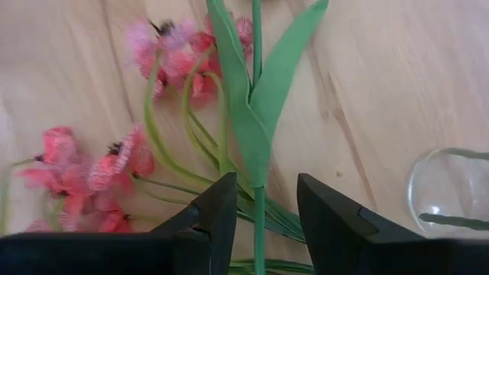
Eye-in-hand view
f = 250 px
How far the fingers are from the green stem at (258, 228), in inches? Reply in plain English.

About 1.0 in from the green stem at (258, 228).

